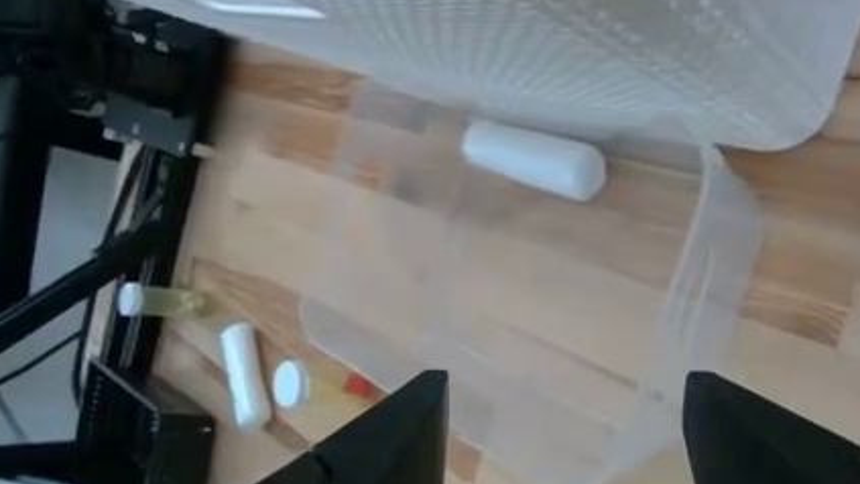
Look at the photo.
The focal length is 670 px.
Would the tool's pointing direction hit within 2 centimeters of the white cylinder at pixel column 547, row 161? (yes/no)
Yes.
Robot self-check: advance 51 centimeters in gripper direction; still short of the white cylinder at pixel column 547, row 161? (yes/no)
No.
